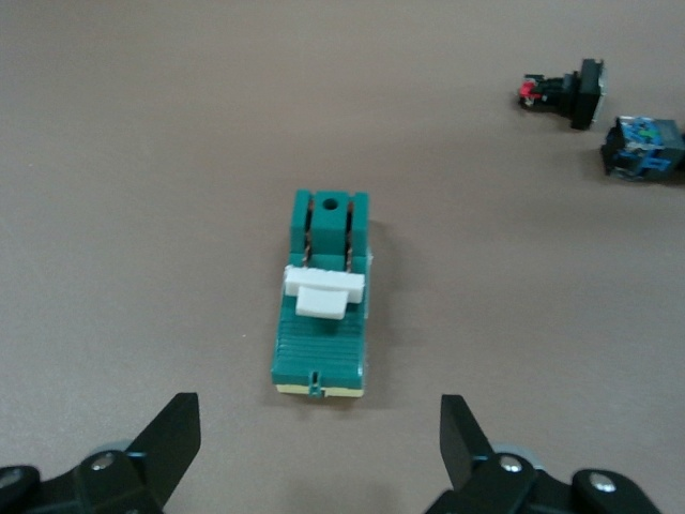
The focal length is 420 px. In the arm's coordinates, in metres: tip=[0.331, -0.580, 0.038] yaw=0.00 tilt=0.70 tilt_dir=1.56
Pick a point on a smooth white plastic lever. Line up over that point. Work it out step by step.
Smooth white plastic lever: at (321, 290)
Going straight down, the gripper lands at: (324, 440)
Error right in the image ≈ 0.000 m
Error up in the image ≈ 0.057 m
Image right, in the arm's axes = (cos(yaw), sin(yaw)) = (cos(0.00), sin(0.00)) = (1.000, 0.000)
Image up, in the arm's axes = (-sin(yaw), cos(yaw)) = (0.000, 1.000)
Move = error right × image right + error up × image up = 0.000 × (1.000, 0.000) + 0.057 × (0.000, 1.000) = (0.000, 0.057) m
New position = tip + move = (0.331, -0.580) + (0.000, 0.057) = (0.331, -0.523) m
Length of the move = √(0.000² + 0.057²) = 0.057 m
Lined up before moving (within 0.02 m)? 0.057 ≥ 0.02, so no
